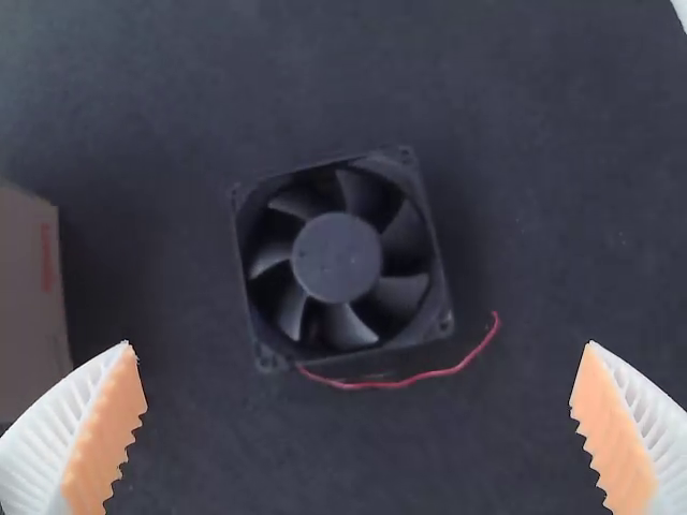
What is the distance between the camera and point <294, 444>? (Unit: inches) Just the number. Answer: 11.5
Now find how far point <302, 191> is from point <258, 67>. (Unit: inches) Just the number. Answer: 3.8
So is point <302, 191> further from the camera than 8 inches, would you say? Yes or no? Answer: Yes
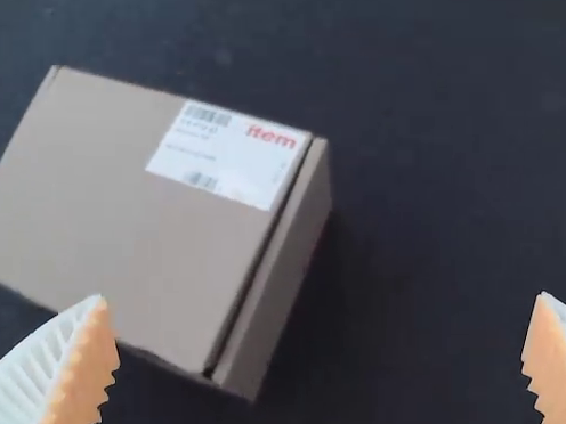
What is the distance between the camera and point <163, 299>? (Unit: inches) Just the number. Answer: 10.9
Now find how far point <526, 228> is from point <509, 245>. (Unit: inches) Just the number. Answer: 0.7
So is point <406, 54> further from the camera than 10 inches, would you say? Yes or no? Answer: Yes
